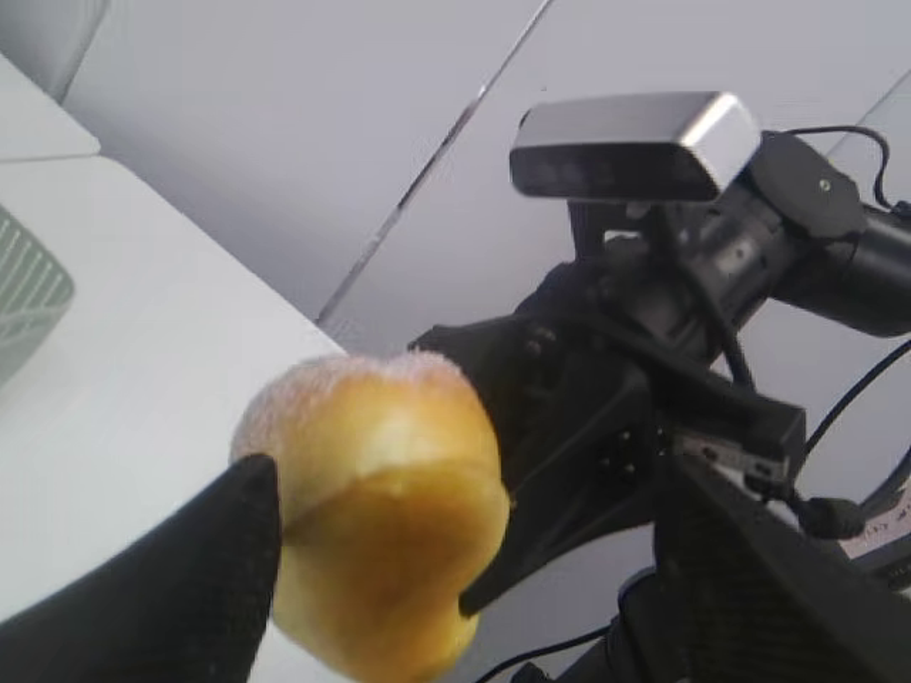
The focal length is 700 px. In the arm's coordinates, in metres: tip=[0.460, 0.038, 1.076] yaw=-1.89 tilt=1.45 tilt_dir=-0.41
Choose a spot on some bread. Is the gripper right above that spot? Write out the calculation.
Bread: at (377, 514)
Going straight down, the gripper lands at: (469, 502)
Offset right in the image ≈ -0.015 m
Offset up in the image ≈ -0.007 m
Image right, in the arm's axes = (cos(yaw), sin(yaw)) = (cos(-1.89), sin(-1.89)) = (-0.314, -0.949)
Image up, in the arm's axes = (-sin(yaw), cos(yaw)) = (0.949, -0.314)
Move = offset right * image right + offset up * image up = -0.015 * (-0.314, -0.949) + (-0.007) * (0.949, -0.314) = (-0.002, 0.016) m
New position = tip + move = (0.460, 0.038) + (-0.002, 0.016) = (0.458, 0.054) m
Distance to move = sqrt((-0.002)^2 + 0.016^2) = 0.016 m
Lined up (within 0.02 m)? 0.016 < 0.02, so yes
